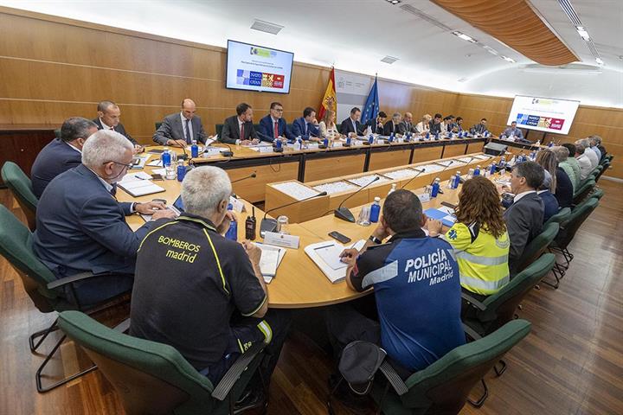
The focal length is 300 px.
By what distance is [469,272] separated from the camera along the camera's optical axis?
1.82 m

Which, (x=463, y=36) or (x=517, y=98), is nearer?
(x=463, y=36)

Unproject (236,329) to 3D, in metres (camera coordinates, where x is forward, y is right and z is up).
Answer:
(1.26, -0.31, -0.51)

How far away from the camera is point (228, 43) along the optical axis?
5445 millimetres

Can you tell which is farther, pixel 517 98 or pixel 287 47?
pixel 517 98

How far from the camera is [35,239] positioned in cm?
159

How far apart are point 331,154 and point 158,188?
9.94 ft

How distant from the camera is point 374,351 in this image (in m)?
1.26

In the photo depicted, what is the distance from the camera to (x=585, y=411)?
1.83m

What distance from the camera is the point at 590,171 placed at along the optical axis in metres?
4.98

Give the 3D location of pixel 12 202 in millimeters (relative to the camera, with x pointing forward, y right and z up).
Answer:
(3475, -3456, 55)

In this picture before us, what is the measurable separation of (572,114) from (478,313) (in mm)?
11908

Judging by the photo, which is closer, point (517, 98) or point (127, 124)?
point (127, 124)

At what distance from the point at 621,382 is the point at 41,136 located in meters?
6.27

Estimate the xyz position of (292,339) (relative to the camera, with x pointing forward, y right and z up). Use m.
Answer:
(2.10, -0.13, -0.92)

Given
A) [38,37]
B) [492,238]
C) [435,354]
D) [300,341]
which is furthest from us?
[38,37]

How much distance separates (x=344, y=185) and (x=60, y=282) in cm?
245

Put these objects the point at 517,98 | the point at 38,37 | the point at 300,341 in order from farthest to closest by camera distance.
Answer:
the point at 517,98 → the point at 38,37 → the point at 300,341

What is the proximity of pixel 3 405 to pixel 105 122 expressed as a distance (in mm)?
2657

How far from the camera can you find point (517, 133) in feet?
31.7

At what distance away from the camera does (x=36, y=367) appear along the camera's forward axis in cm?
172

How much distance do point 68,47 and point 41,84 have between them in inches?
24.6

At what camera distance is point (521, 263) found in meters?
2.20
